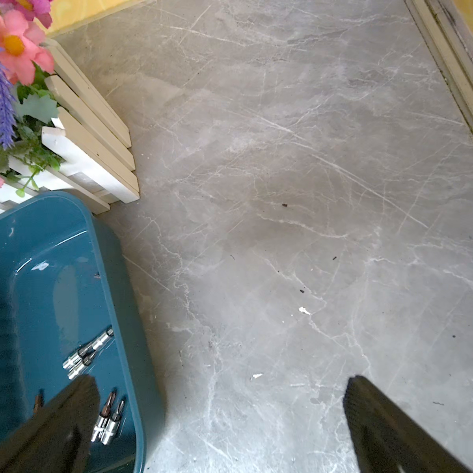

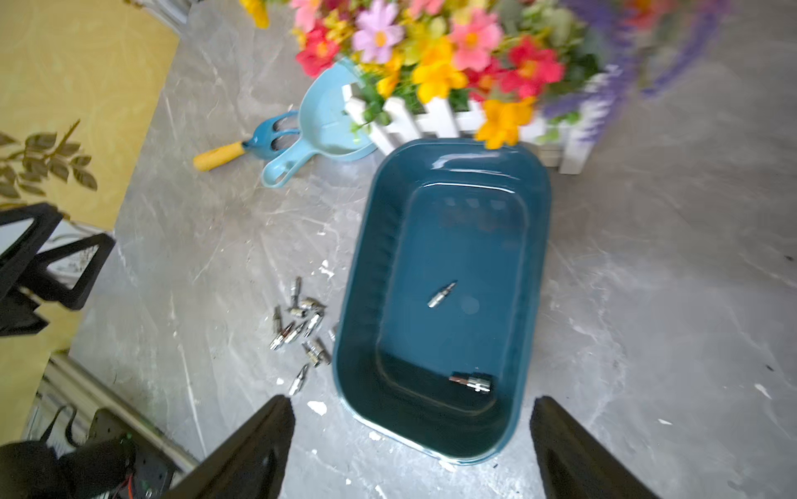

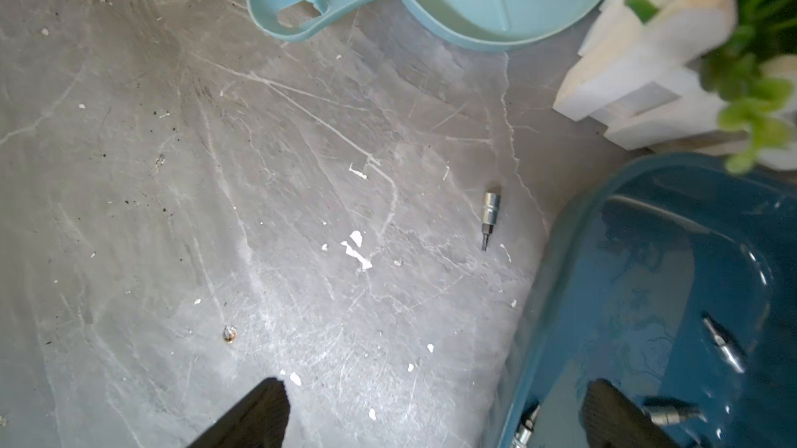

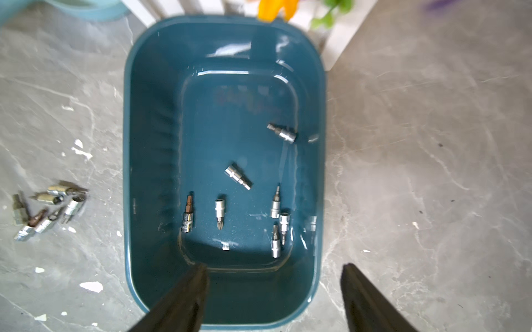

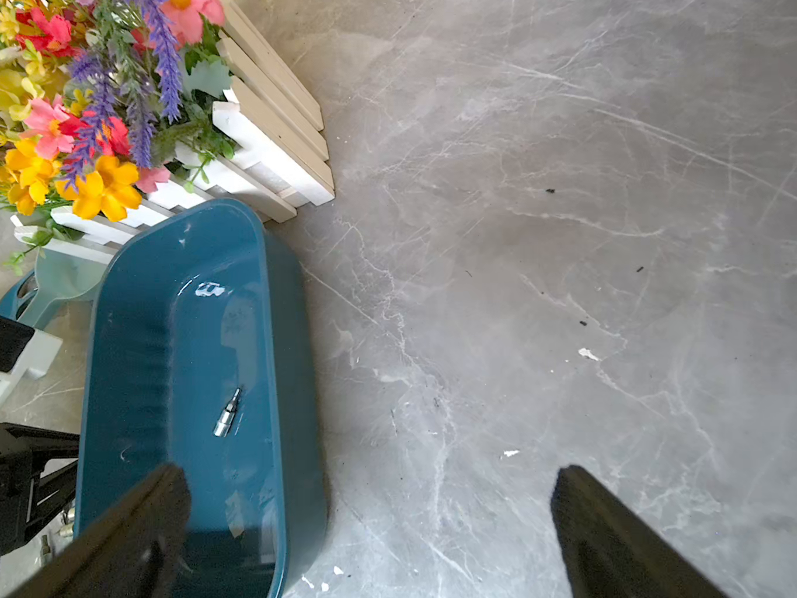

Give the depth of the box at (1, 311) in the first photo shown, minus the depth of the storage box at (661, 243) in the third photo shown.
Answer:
8.0 cm
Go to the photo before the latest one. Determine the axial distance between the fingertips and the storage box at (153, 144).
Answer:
10.7 cm
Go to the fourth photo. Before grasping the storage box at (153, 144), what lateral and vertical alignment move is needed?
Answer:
left 11.7 cm / up 2.5 cm
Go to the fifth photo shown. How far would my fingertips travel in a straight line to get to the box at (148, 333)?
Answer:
30.6 cm
